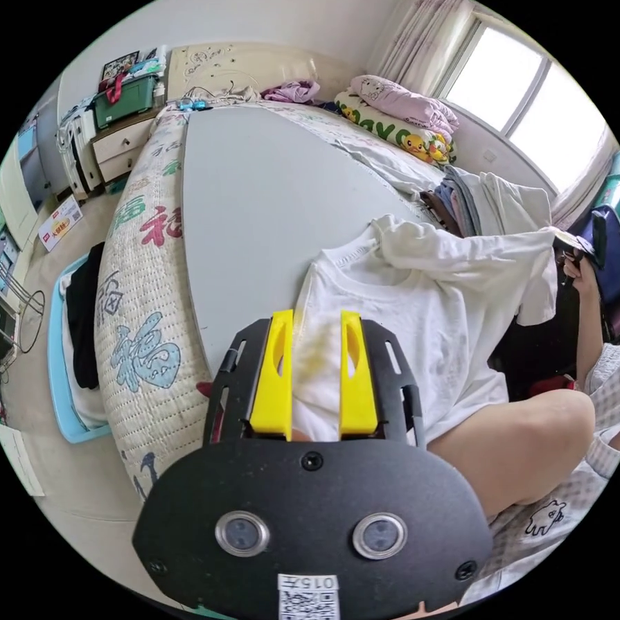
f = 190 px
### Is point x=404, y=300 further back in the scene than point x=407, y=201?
No.

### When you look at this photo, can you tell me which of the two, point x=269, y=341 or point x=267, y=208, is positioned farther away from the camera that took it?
point x=267, y=208

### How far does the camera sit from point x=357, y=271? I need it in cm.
24.0

